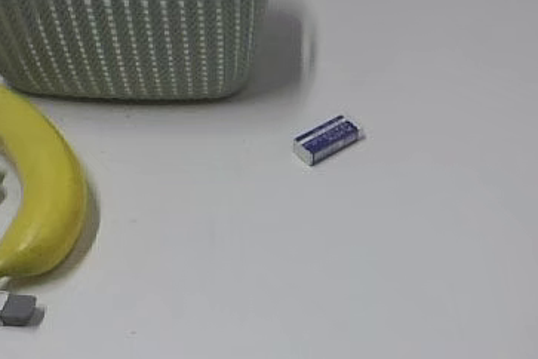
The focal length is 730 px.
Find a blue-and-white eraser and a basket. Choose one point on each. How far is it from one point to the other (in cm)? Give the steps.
Blue-and-white eraser: pixel (338, 132), depth ≈ 48.6 cm
Basket: pixel (74, 28), depth ≈ 45.5 cm
Gap in the image plane ≈ 17.3 cm
Depth gap = 48.6 − 45.5 = 3.1 cm
Total distance = √(gap in the image plane² + depth gap²) = √(17.3² + 3.1²) = 17.6 cm
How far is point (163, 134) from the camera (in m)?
0.488
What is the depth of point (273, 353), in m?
0.387
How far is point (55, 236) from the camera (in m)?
0.401
